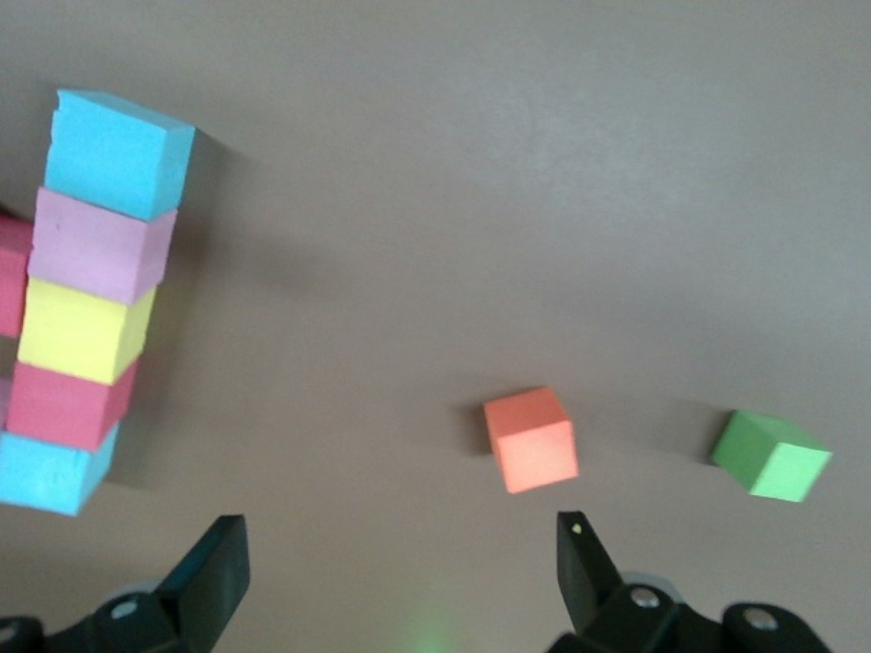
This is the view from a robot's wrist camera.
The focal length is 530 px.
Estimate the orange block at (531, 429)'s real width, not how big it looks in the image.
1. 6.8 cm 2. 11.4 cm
1
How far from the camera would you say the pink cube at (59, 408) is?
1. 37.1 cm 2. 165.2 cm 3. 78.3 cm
1
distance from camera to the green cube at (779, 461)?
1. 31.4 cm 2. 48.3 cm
2
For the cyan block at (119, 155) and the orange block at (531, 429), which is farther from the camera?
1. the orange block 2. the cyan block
1
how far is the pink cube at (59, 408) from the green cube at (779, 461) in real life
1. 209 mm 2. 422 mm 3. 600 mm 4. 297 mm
3
